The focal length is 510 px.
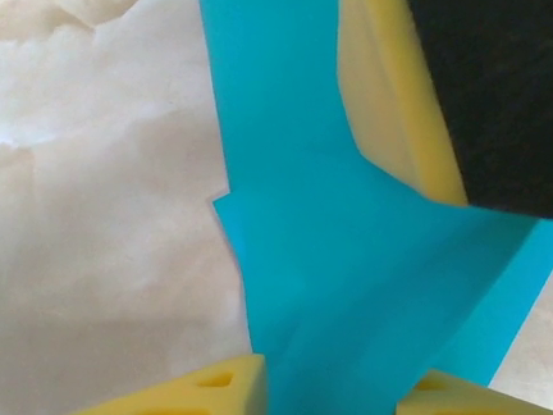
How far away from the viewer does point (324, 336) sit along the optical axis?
0.346 feet

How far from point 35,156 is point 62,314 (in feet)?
0.125

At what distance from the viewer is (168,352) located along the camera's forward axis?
4.43 inches

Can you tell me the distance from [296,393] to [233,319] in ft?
0.069

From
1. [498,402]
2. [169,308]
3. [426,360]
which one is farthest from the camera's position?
[169,308]

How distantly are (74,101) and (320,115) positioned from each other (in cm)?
6.0

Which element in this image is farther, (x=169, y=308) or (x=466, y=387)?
(x=169, y=308)

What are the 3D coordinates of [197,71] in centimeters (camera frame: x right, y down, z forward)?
(-1.9, -3.3, 12.5)

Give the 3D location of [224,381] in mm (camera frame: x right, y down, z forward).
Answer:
(-8, 28, 83)

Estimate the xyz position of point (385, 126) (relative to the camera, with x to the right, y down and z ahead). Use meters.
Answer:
(0.014, -0.010, 0.061)

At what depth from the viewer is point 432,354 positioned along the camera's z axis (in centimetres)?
9.4

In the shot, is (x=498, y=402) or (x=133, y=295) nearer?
(x=498, y=402)

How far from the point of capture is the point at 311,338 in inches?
4.20

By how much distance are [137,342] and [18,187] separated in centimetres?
4.7

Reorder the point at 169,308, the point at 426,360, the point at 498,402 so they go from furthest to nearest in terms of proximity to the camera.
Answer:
1. the point at 169,308
2. the point at 426,360
3. the point at 498,402

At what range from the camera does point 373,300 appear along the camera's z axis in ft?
0.346

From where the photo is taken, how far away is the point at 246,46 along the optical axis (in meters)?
0.124

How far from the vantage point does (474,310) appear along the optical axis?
0.343ft

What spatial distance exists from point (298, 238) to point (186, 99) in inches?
1.73

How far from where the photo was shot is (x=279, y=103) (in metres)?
0.120

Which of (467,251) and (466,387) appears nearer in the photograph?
(466,387)

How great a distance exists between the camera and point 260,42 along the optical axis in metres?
0.123

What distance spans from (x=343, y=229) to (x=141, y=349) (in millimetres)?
52
